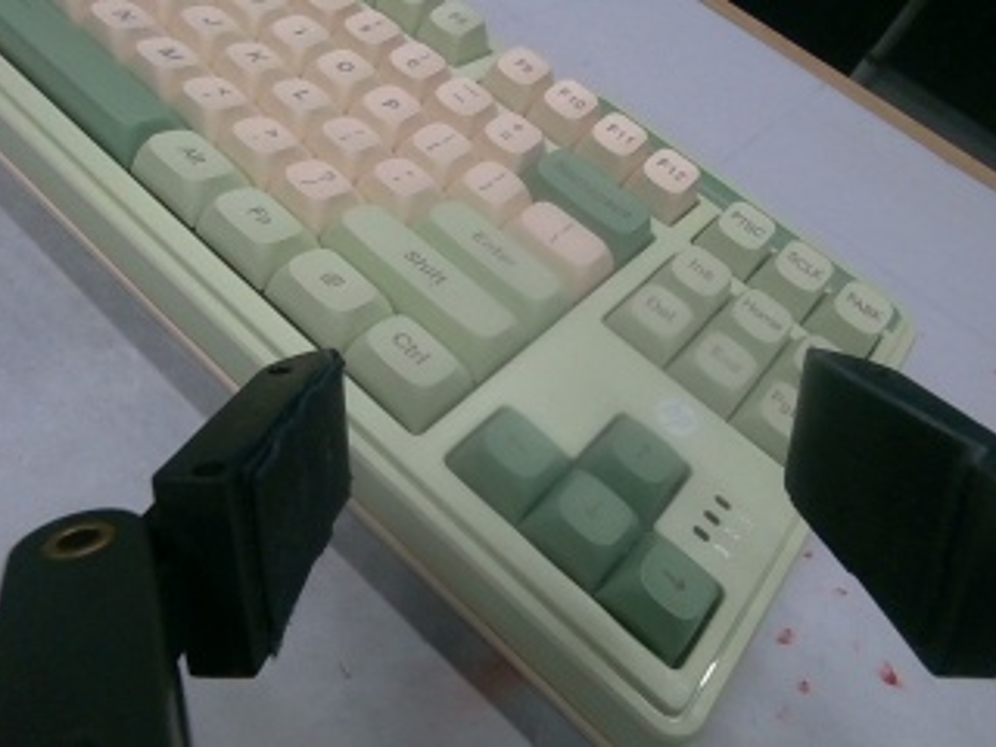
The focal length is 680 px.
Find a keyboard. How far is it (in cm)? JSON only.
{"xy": [334, 169], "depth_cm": 16.3}
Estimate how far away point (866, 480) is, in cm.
8.3
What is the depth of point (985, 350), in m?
0.263
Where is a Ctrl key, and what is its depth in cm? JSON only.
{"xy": [403, 365], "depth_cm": 13.6}
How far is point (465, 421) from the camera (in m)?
0.140
